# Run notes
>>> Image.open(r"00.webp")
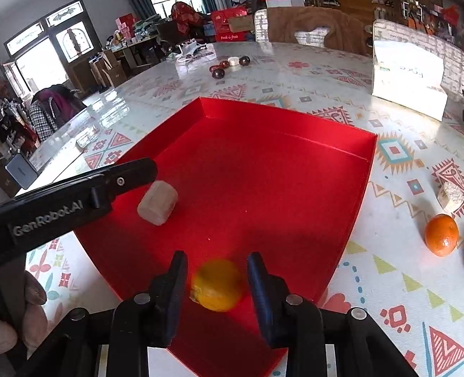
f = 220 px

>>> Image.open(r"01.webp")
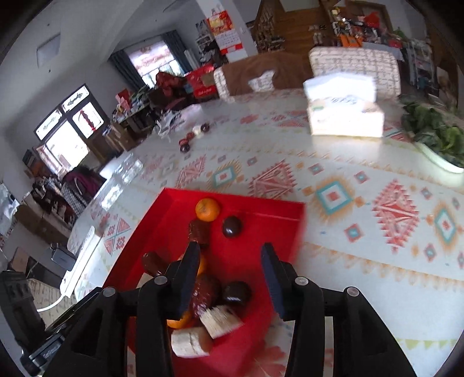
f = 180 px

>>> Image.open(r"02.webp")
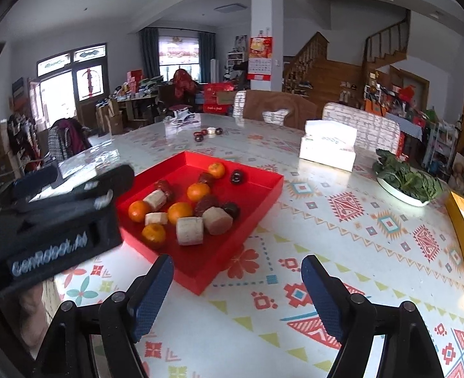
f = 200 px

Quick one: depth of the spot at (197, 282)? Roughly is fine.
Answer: 170 millimetres
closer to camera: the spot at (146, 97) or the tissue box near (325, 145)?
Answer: the tissue box near (325, 145)
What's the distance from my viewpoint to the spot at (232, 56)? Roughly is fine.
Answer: 5821 millimetres
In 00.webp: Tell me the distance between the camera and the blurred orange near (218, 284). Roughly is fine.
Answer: 111 millimetres
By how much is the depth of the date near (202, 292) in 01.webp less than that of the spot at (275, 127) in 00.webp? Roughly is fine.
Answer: 90 millimetres
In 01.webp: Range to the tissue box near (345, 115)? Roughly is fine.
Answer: 221 millimetres
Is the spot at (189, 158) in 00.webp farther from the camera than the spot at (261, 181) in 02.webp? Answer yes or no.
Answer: no
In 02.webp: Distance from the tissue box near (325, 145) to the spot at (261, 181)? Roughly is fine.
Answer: 206 millimetres
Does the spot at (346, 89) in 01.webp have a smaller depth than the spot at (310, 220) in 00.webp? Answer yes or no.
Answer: no
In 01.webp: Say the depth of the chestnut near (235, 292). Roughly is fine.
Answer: 150 millimetres
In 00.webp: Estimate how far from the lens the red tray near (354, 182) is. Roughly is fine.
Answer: 181 millimetres
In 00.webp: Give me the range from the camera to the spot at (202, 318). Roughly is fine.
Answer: 128 millimetres
